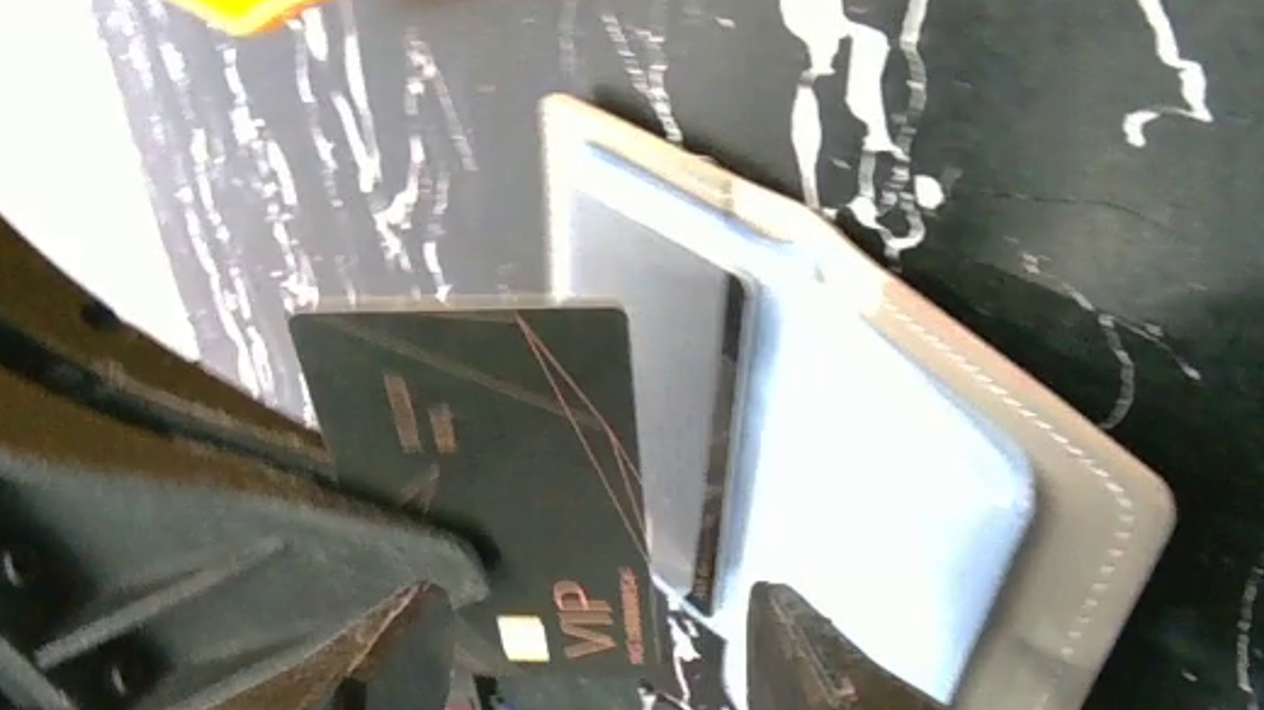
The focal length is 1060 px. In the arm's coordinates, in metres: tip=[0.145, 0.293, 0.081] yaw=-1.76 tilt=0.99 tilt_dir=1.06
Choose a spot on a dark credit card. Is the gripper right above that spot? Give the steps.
Dark credit card: pixel (475, 407)
Where the gripper would land: (841, 488)
Gap right in the image ≈ -0.036 m
Gap up in the image ≈ 0.013 m
Image right, in the arm's axes = (cos(yaw), sin(yaw)) = (cos(-1.76), sin(-1.76)) = (-0.188, -0.982)
Image up, in the arm's axes = (-sin(yaw), cos(yaw)) = (0.982, -0.188)
Move = gap right × image right + gap up × image up = -0.036 × (-0.188, -0.982) + 0.013 × (0.982, -0.188) = (0.020, 0.033) m
Goal = tip + move = (0.145, 0.293) + (0.020, 0.033) = (0.165, 0.326) m
Length of the move = √(0.020² + 0.033²) = 0.039 m
Lined up (within 0.02 m)? 0.039 ≥ 0.02, so no
